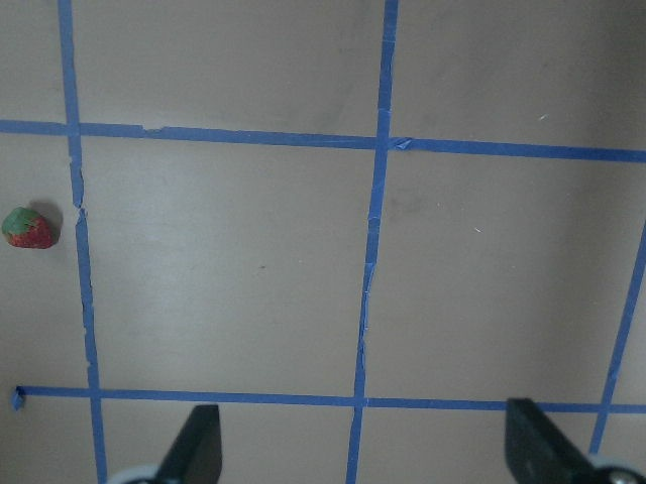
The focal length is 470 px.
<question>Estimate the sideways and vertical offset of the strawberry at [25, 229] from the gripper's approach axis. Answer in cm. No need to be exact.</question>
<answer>left by 24 centimeters / up by 5 centimeters</answer>
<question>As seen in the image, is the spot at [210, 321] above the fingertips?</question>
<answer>yes</answer>
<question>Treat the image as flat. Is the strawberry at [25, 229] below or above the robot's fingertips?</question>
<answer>above</answer>
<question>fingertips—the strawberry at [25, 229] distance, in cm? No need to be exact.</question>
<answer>approx 32 centimeters</answer>
